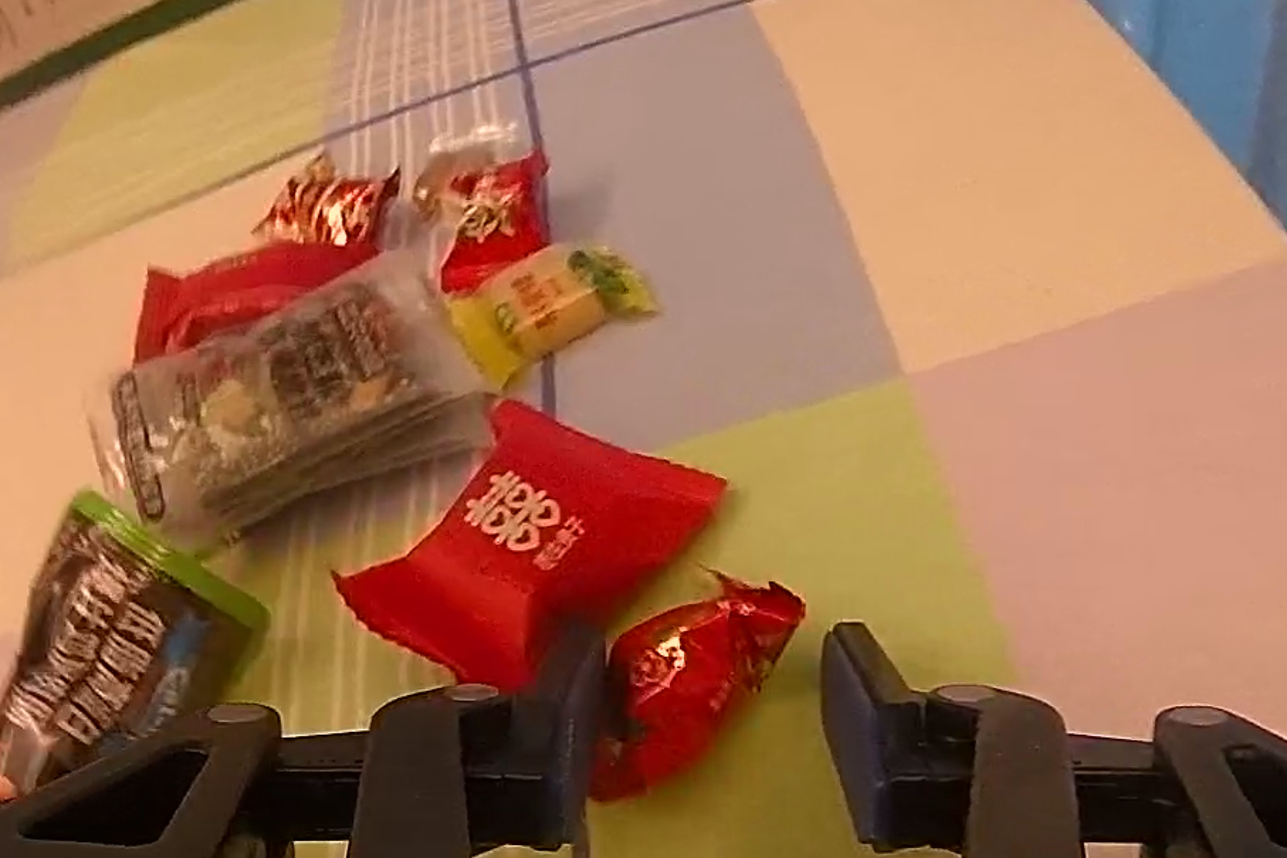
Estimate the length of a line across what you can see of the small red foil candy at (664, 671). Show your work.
Actual size ≈ 2.2 cm
Endpoints: (619, 636), (728, 721)
Size in pixels = √((728 − 619)² + (721 − 636)²) = 138 px
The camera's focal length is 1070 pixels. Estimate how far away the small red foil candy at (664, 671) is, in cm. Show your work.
Depth = focal length × actual size / size in pixels = 1070 × 2.2 / 138 = 17.1 cm
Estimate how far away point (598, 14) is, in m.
0.35
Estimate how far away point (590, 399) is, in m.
0.23
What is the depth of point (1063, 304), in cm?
22.1
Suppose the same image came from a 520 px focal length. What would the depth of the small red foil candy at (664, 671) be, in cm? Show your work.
Depth = focal length × actual size / size in pixels = 520 × 2.2 / 138 = 8.3 cm
